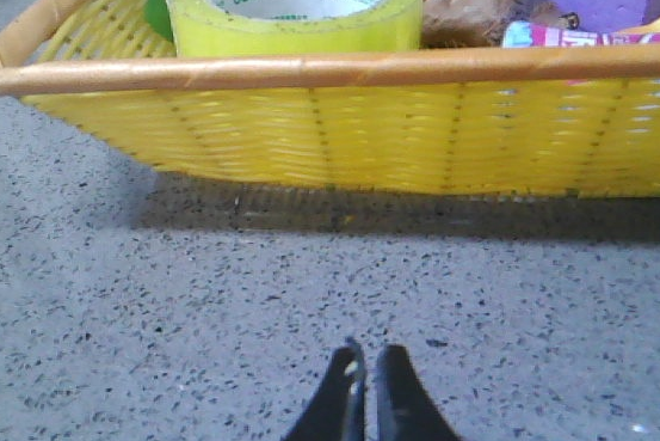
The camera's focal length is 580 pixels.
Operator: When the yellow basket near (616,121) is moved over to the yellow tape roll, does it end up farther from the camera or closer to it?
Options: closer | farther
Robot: farther
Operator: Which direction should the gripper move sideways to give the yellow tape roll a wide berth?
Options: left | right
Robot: right
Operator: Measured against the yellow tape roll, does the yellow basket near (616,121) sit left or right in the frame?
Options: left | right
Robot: right
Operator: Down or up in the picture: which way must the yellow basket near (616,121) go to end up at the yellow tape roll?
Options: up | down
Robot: up
